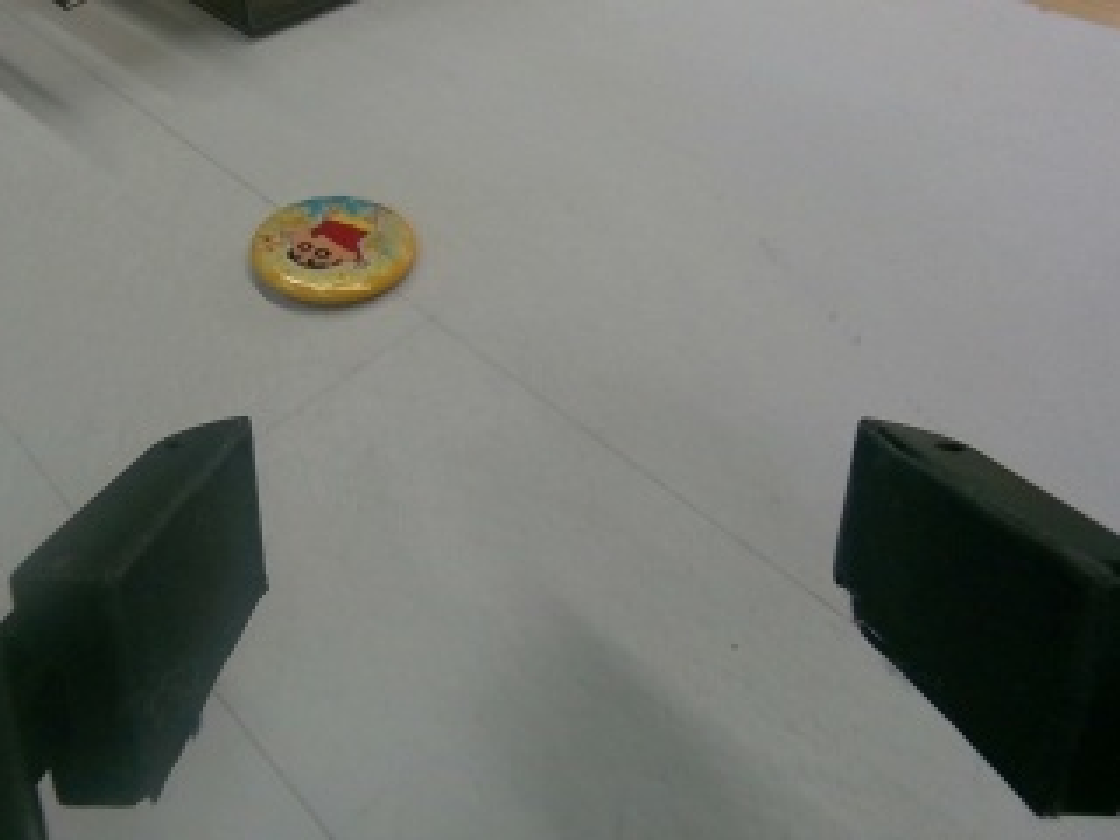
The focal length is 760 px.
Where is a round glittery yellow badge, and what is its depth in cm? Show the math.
Location: (337, 243)
Edges: (253, 250), (414, 250)
Size in pixels = 414 − 253 = 161 px
Actual size ≈ 4.2 cm
Depth = focal length × actual size ÷ size in pixels = 760 × 4.2 ÷ 161 = 19.8 cm
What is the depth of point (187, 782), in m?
0.129
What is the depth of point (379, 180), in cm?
23.1
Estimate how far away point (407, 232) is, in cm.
20.8
